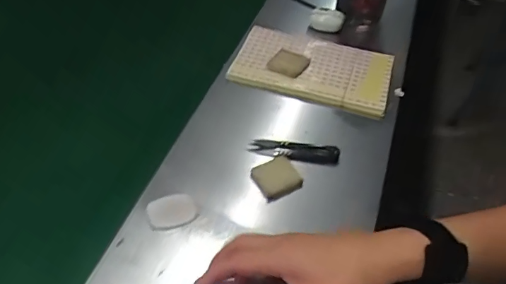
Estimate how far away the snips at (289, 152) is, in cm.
51.5
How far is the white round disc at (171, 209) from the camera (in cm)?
44.9
